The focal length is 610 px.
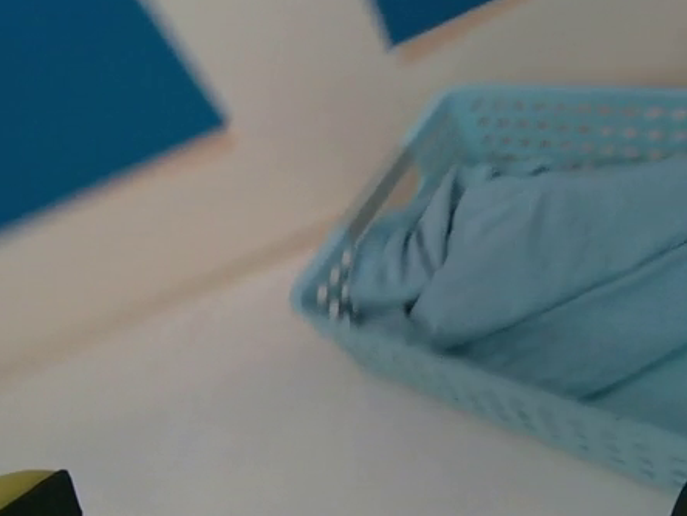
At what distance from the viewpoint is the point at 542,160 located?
43.2 cm

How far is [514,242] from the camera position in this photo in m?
0.35

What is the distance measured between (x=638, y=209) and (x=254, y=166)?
0.28 m

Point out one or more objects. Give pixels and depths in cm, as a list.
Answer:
- t-shirt [601, 271]: 33.8 cm
- light blue lattice basket [492, 397]: 30.3 cm

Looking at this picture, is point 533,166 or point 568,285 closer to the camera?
point 568,285

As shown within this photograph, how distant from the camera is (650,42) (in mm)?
446

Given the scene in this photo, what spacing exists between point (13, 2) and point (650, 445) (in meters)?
0.42

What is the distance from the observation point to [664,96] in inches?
13.93

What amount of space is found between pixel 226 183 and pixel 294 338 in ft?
0.43

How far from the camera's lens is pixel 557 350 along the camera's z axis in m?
0.34

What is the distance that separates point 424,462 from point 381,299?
100 millimetres

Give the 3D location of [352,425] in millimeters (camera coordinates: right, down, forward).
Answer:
(6, 108, 387)

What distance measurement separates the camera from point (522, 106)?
1.352ft

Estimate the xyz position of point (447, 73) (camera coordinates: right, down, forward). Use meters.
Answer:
(0.076, -0.133, 0.443)

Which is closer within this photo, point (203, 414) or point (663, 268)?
point (663, 268)

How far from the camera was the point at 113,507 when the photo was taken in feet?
1.39

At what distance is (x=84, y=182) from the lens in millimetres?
464

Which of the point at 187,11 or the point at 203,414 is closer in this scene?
the point at 187,11
